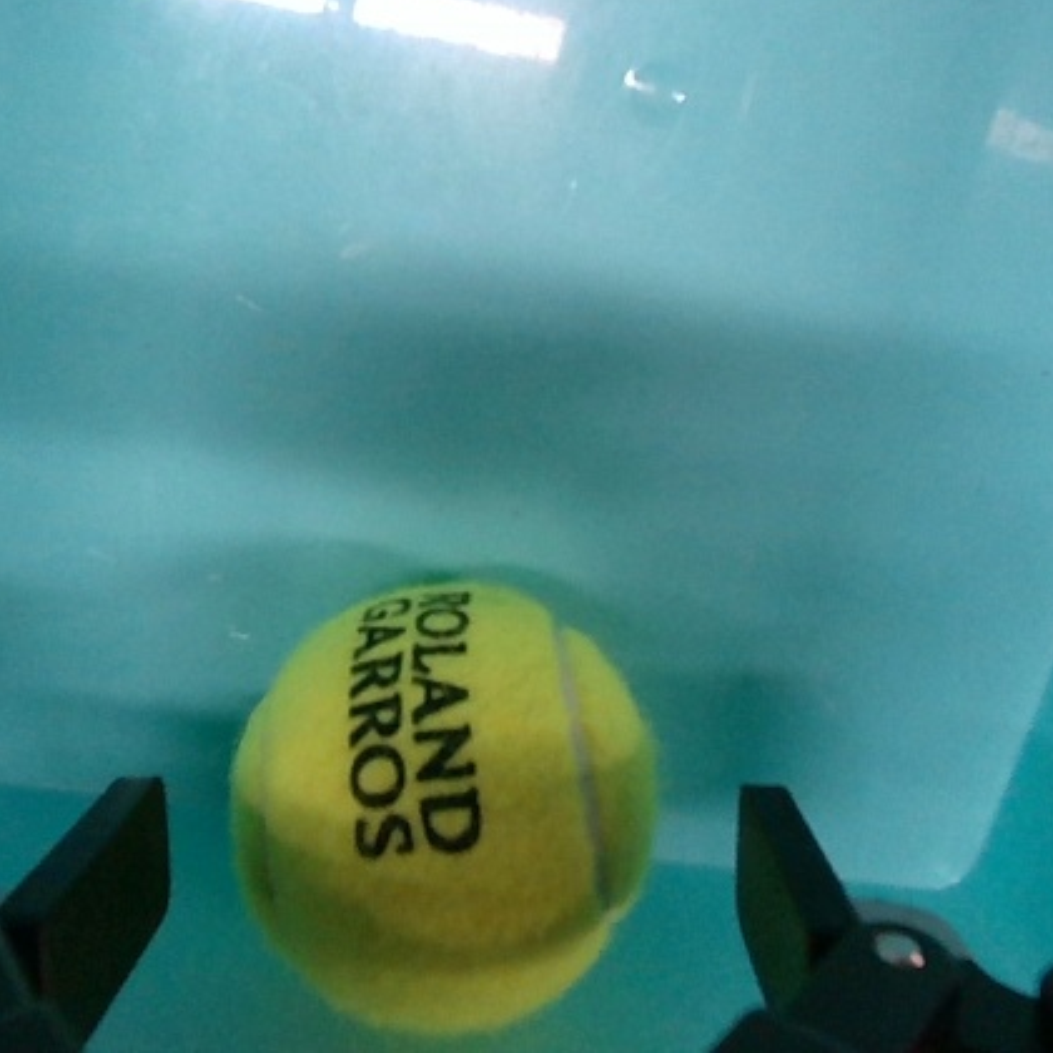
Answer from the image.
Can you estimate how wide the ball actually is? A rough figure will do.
6 centimeters
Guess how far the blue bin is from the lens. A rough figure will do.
17 centimeters
